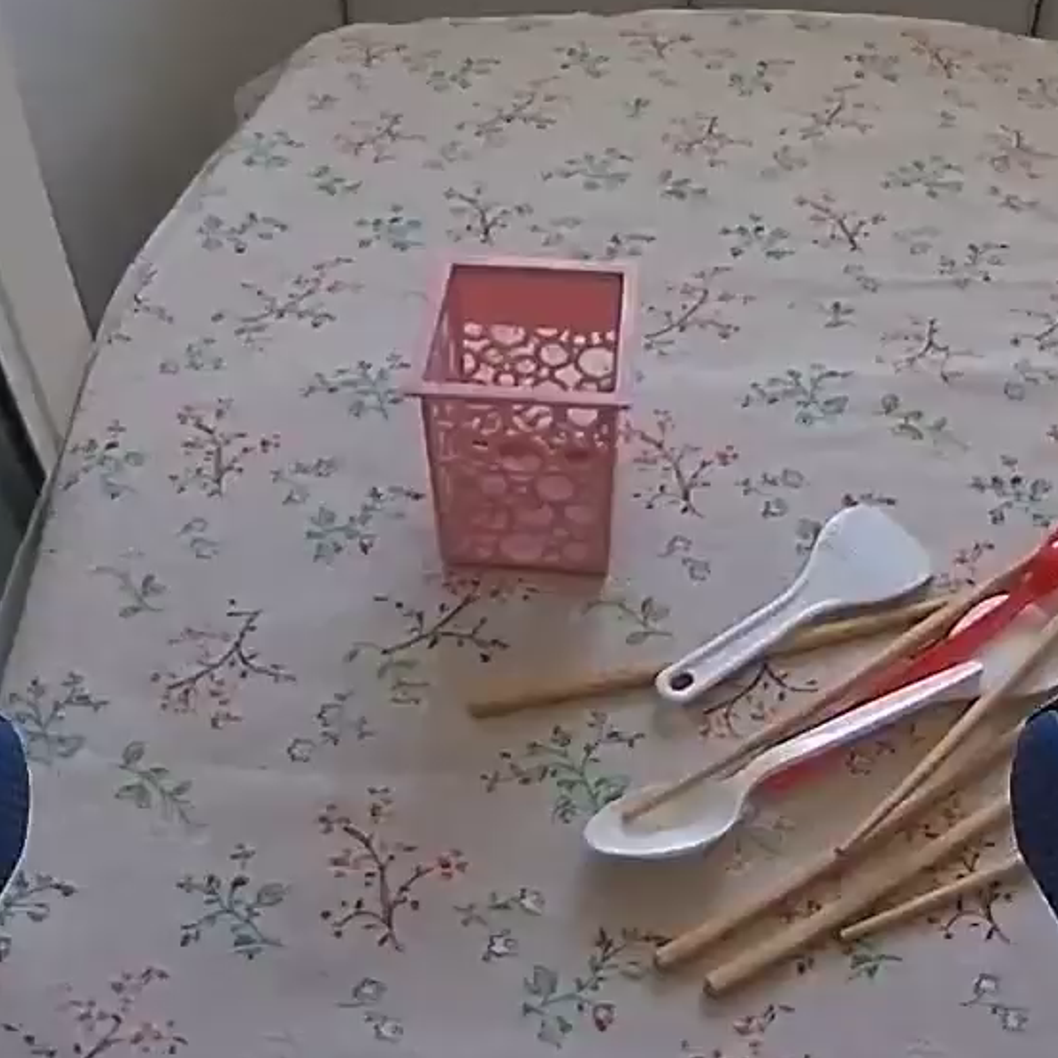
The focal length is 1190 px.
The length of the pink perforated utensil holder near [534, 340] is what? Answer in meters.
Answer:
0.121 meters
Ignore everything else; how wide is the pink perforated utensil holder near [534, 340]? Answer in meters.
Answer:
0.070 meters
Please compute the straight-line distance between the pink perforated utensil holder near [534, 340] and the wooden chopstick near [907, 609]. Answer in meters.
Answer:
0.186 meters
